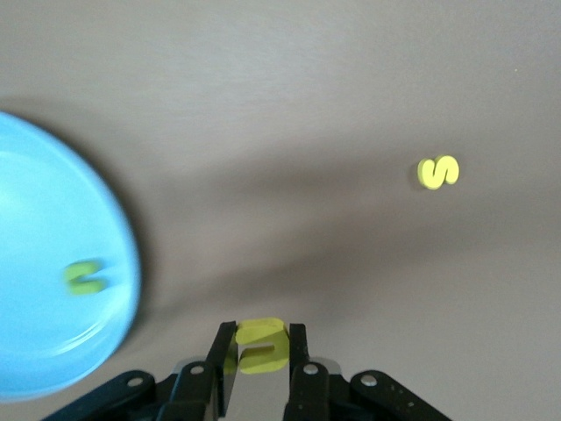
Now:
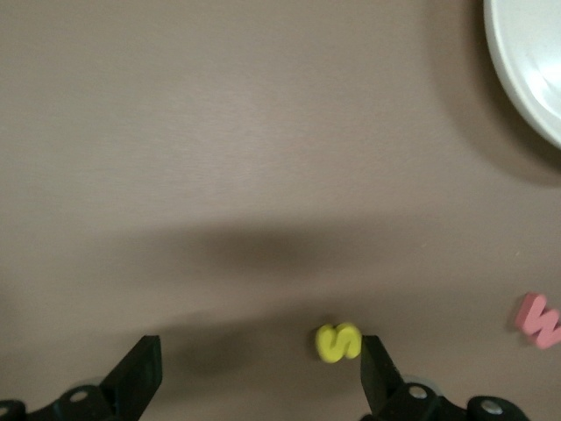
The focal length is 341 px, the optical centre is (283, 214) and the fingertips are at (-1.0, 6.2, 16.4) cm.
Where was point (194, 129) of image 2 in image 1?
out of view
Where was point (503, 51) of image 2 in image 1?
out of view
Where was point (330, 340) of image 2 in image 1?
[430, 169]
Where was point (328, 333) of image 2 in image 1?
[428, 163]
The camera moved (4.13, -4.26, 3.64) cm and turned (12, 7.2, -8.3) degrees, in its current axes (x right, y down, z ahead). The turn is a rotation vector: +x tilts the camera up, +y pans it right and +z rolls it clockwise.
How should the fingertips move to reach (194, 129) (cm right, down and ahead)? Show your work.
In image 1: out of view, so can't triangulate
Depth ≈ 18.6 cm
Right of the camera = (x - centre x) · depth / focal length = (194 - 283) · 18.6 / 341 = -4.9 cm
Down from the camera = (y - centre y) · depth / focal length = (129 - 214) · 18.6 / 341 = -4.6 cm
From the fingertips = (right, down, depth) - fingertips = (-4.9, -4.6, 18.6) - (-1.0, 6.2, 16.4) = (-3.9, -10.8, 2.2) cm
Is that point where the fingertips would close? no
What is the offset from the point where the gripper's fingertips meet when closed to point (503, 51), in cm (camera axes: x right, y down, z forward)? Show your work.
In image 1: out of view, so can't triangulate
Depth ≈ 18.8 cm
Right of the camera ≈ 12.3 cm
Down from the camera ≈ -9.1 cm
From the fingertips = (right, down, depth) - fingertips = (12.3, -9.1, 18.8) - (-1.0, 6.2, 16.4) = (13.3, -15.3, 2.4) cm
Is that point where the fingertips would close? no
